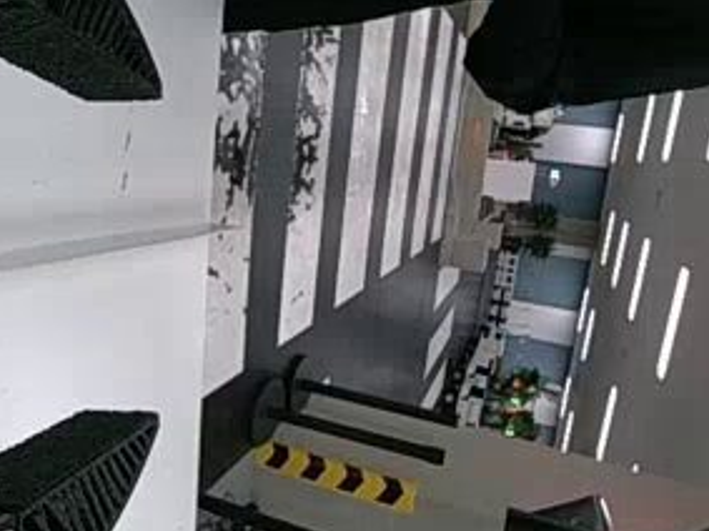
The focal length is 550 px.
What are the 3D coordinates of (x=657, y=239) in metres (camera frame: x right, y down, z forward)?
(4.158, -0.363, 7.347)

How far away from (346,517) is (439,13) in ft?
13.01

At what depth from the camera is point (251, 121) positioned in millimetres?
2101

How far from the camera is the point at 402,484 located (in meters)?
2.46

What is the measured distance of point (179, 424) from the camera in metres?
0.66

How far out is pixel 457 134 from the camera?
251.98 inches

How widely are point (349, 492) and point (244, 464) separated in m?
0.52

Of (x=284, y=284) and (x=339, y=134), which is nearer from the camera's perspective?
(x=284, y=284)

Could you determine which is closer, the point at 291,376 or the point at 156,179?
the point at 156,179

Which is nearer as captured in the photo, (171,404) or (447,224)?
(171,404)

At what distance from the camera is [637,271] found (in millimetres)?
8152

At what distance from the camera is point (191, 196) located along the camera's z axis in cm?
59.3

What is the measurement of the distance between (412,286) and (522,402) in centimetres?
636.0

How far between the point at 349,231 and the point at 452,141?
10.523 ft

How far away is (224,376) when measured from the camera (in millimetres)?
2251

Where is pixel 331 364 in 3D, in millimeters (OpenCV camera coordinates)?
(-146, 641, 3545)

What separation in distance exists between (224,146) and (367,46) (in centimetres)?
150.5

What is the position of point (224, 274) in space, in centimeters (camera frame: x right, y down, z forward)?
(-50.5, 3.3, 212.0)

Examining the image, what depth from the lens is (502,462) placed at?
110.37 inches

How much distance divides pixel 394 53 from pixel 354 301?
1.70 m

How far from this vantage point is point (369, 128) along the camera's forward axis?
341.1 cm

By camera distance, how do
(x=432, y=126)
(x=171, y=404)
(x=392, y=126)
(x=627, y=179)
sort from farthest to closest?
(x=627, y=179), (x=432, y=126), (x=392, y=126), (x=171, y=404)

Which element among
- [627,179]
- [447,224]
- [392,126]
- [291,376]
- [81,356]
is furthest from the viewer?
[627,179]
